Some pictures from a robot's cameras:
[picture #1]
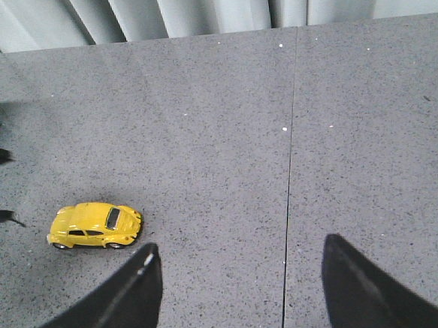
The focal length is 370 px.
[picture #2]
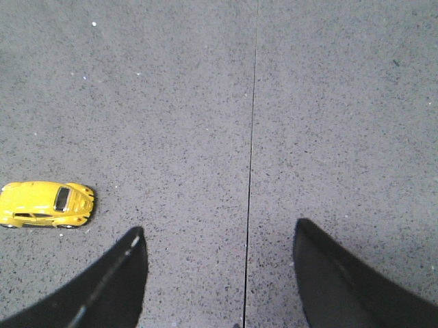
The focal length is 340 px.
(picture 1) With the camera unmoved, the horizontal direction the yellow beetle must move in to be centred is right.
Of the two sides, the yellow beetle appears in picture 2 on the left.
